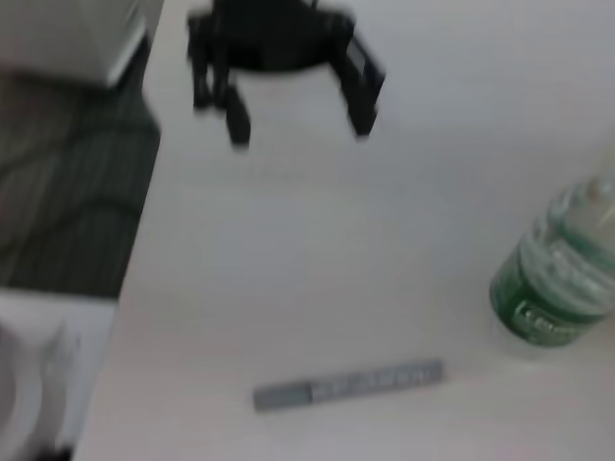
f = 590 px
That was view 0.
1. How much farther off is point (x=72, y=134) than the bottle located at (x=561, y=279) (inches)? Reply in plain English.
Point (x=72, y=134) is 47.1 inches farther back.
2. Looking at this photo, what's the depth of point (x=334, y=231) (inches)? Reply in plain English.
Somewhere near 15.9 inches.
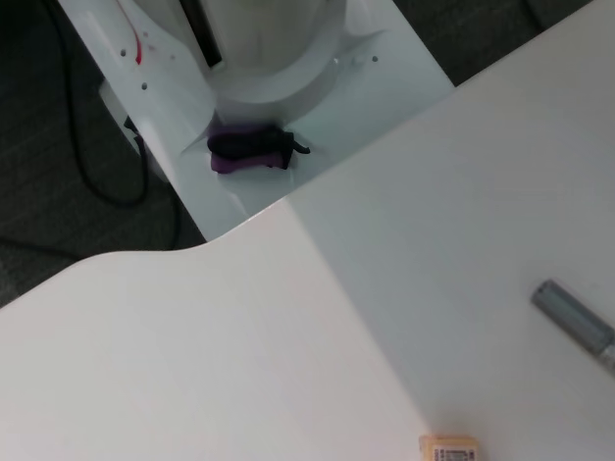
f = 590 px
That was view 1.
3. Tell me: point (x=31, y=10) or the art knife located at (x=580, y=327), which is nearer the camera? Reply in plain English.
The art knife located at (x=580, y=327) is in front.
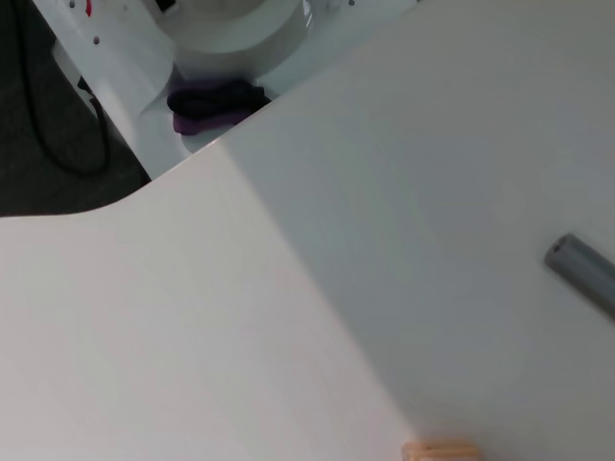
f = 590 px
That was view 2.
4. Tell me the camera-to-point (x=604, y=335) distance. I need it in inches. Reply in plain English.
Maybe 7.7 inches.
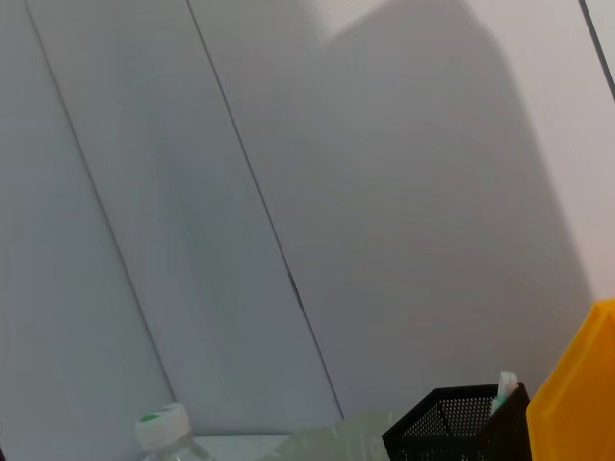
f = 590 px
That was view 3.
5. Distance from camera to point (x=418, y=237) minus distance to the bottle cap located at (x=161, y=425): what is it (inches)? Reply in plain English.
Depth difference is 8.7 inches.
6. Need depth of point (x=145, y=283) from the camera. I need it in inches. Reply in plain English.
Roughly 37.7 inches from the viewpoint.
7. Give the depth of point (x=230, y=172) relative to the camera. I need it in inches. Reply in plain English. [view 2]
Looks like 8.0 inches.
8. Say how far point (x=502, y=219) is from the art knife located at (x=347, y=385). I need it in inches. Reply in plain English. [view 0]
Somewhere around 6.4 inches.
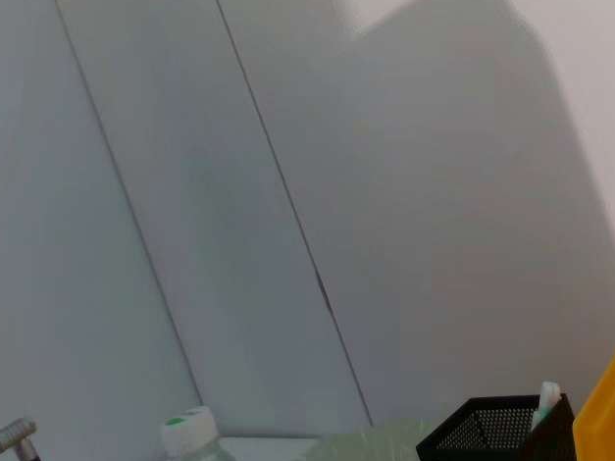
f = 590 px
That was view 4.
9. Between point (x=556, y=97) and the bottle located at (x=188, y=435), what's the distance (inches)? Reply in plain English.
Around 14.3 inches, point to point.
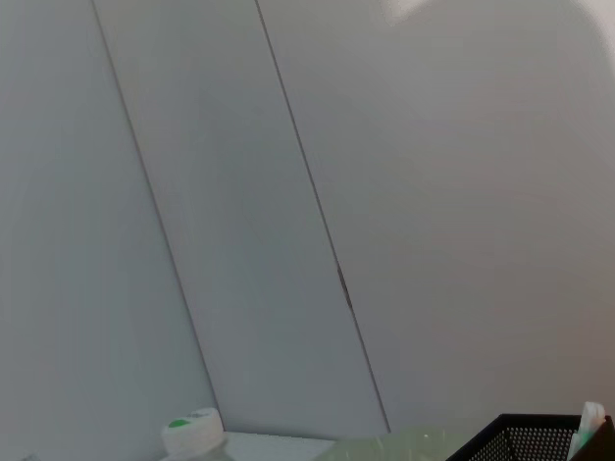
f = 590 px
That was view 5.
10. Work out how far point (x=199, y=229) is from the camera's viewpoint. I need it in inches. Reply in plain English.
The camera is 34.5 inches from point (x=199, y=229).
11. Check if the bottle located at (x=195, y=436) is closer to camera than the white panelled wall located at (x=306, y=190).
yep
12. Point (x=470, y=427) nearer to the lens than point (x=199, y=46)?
yep
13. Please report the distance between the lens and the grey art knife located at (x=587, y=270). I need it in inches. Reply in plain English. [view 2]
It's 7.6 inches away.
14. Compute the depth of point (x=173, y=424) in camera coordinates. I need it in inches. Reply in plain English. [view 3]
Point (x=173, y=424) sits about 14.3 inches away.
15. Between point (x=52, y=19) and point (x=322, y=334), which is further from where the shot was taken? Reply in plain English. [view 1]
Point (x=52, y=19) is the farther one.
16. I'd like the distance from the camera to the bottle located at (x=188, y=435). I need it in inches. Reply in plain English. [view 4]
13.7 inches or so.
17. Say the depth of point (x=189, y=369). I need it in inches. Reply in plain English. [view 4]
Maybe 38.9 inches.
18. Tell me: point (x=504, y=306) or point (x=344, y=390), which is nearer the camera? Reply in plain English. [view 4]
Going with point (x=504, y=306).
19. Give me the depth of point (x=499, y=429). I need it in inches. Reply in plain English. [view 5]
14.7 inches, roughly.
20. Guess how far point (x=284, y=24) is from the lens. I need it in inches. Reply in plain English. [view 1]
Close to 25.0 inches.
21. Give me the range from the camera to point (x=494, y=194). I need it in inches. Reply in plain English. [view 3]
It's roughly 20.4 inches from the lens.
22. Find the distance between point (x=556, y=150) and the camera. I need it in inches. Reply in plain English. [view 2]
8.0 inches, roughly.
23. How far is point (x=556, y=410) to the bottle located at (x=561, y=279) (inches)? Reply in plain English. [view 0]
I get 4.2 inches.
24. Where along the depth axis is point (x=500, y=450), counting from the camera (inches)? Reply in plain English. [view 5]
About 14.6 inches.
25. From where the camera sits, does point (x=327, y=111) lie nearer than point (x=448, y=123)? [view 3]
nope
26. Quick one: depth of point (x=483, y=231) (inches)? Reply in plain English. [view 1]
The depth is 10.4 inches.
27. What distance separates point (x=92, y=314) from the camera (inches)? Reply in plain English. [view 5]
Somewhere near 34.4 inches.
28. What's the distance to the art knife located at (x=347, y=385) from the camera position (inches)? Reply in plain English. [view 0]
Depth: 13.8 inches.
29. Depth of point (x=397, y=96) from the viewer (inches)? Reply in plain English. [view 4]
About 22.2 inches.
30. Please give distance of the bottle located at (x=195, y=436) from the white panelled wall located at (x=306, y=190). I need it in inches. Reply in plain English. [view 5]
About 15.8 inches apart.
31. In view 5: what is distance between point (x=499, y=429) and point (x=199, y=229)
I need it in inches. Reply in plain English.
Around 23.2 inches.
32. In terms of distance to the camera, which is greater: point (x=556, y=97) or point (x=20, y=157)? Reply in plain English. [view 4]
My answer is point (x=20, y=157).
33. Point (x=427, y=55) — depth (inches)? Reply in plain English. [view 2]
Point (x=427, y=55) sits about 8.2 inches away.
